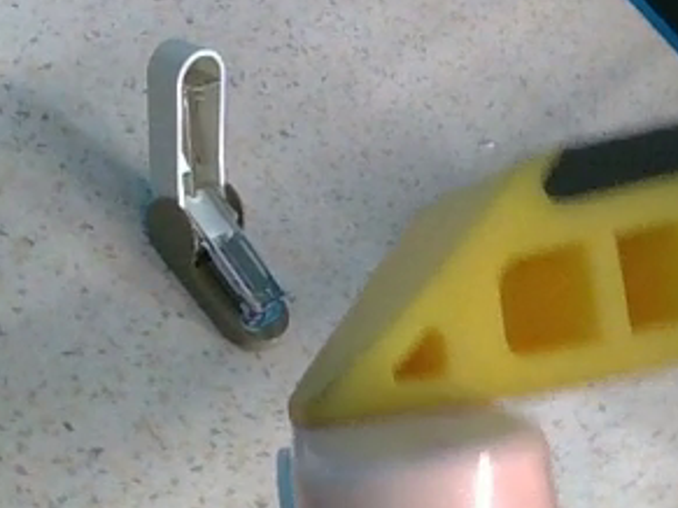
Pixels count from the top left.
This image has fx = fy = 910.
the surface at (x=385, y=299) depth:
0.101 m.
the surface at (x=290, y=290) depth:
0.368 m.
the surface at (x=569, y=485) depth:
0.381 m.
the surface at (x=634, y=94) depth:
0.605 m.
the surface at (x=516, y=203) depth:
0.095 m.
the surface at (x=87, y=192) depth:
0.346 m.
